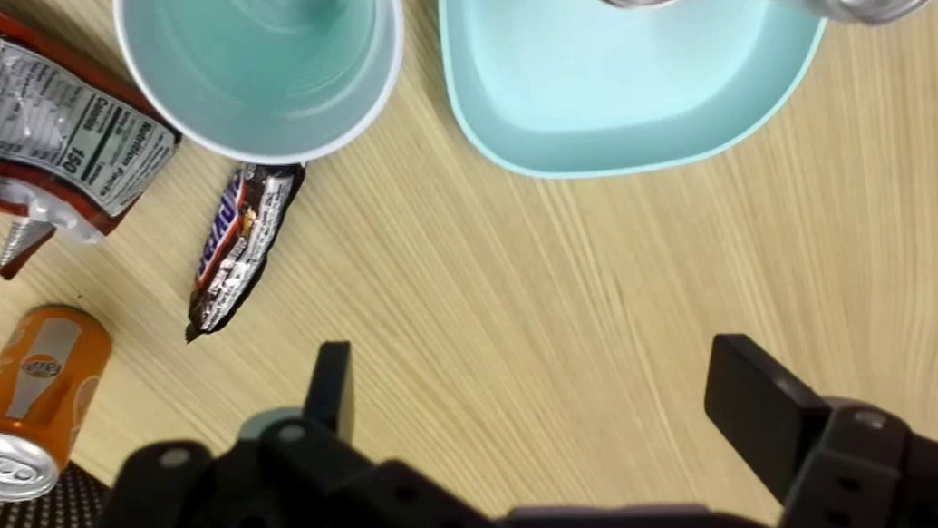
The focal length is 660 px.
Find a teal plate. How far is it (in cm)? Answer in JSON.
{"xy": [604, 91], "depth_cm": 35.9}
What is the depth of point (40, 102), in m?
0.293
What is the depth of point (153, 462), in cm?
10.5
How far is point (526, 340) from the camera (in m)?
0.462
